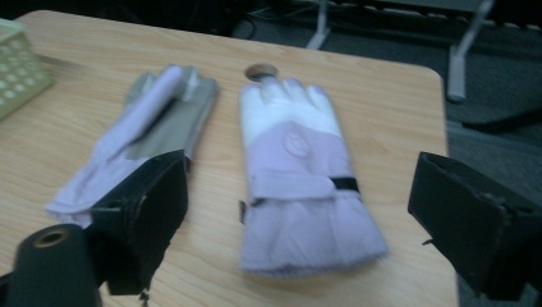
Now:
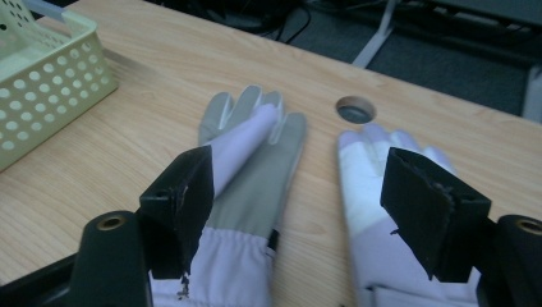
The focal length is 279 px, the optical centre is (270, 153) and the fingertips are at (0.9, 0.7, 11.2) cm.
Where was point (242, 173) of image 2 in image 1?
[159, 123]
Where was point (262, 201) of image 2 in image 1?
[173, 138]
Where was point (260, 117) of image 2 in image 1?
[166, 77]
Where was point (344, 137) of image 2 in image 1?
[243, 87]
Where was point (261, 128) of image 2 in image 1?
[168, 85]
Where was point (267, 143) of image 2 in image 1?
[180, 100]
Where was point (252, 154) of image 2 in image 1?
[165, 107]
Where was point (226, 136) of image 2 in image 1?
[142, 97]
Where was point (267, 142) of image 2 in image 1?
[180, 99]
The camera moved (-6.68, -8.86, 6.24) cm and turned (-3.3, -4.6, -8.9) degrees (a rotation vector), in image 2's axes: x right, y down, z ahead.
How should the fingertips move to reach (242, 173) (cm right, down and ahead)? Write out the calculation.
In image 1: (159, 123)
Lens distortion: small
Corrected for the turn = (159, 123) rotated by (3.3, 4.6, 8.9) degrees = (190, 93)
Disparity in y = 93 - 173 = -80 px
Pixels from centre = 93 - 153 = -60 px
Depth = (focal length · move down - pixels from centre · move ahead) / disparity = (279 · (-8.86) - (-60) · 6.24) / (-80) = (-2471.94 - (-374.4)) / (-80) = -2097.54 / (-80) = 26.2 cm
Right of the camera = (x - centre x) · depth / focal length = (242 - 270) · 26.2 / 279 = -2.6 cm
Down from the camera = (y - centre y) · depth / focal length = (173 - 153) · 26.2 / 279 = 1.9 cm
Offset = (right, down, depth) - fingertips = (-2.6, 1.9, 26.2) - (0.9, 0.7, 11.2) = (-3.5, 1.2, 15.0) cm
Between the fingers? no
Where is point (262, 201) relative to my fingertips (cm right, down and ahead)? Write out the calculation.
In image 1: (173, 138)
Lens distortion: small
Corrected for the turn = (173, 138) rotated by (3.3, 4.6, 8.9) degrees = (202, 110)
Disparity in y = 110 - 201 = -91 px
Pixels from centre = 110 - 153 = -43 px
Depth = (focal length · move down - pixels from centre · move ahead) / disparity = (279 · (-8.86) - (-43) · 6.24) / (-91) = (-2471.94 - (-268.32)) / (-91) = -2203.62 / (-91) = 24.2 cm
Right of the camera = (x - centre x) · depth / focal length = (262 - 270) · 24.2 / 279 = -0.7 cm
Down from the camera = (y - centre y) · depth / focal length = (201 - 153) · 24.2 / 279 = 4.2 cm
Offset = (right, down, depth) - fingertips = (-0.7, 4.2, 24.2) - (0.9, 0.7, 11.2) = (-1.6, 3.5, 13.0) cm
Between the fingers? no
